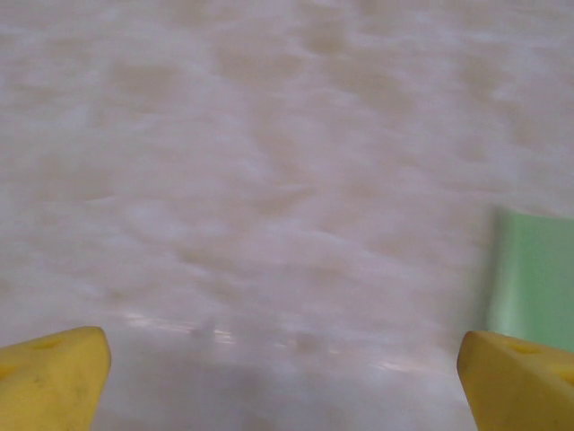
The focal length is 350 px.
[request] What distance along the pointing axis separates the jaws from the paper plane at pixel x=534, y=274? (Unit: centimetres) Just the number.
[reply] 13.7
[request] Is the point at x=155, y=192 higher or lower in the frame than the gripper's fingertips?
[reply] higher
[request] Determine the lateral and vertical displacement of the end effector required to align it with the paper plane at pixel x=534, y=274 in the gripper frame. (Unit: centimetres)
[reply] 17.8 right, then 7.2 down
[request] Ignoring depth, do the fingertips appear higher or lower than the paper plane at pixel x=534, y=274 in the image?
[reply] lower
